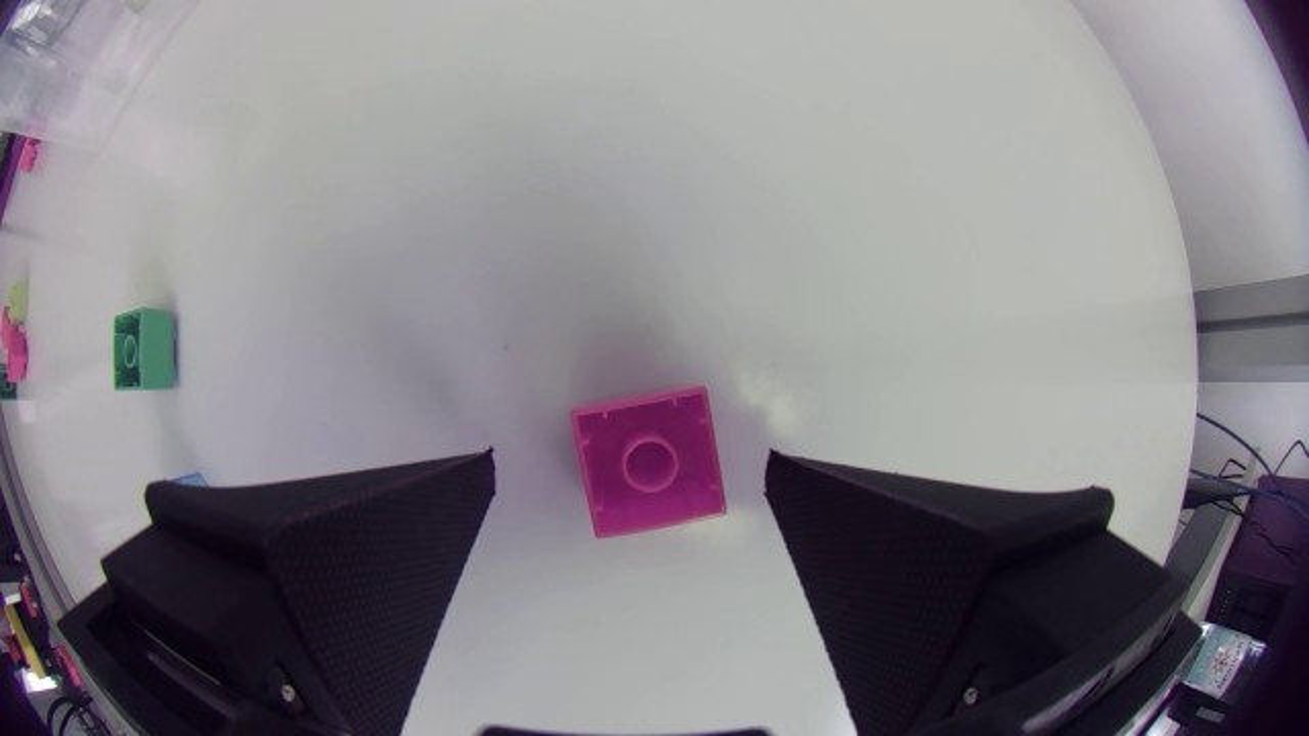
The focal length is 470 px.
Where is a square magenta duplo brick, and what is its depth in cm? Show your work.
Position in the image: (643, 436)
Endpoints: (583, 473), (717, 450)
Span in the image = √((717 − 583)² + (473 − 450)²) = 136 px
Physical span ≈ 3.1 cm
Depth = focal length × physical span / span in the image = 470 × 3.1 / 136 = 10.7 cm
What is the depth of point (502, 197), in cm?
12.7
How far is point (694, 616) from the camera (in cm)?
12.4
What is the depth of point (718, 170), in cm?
12.9
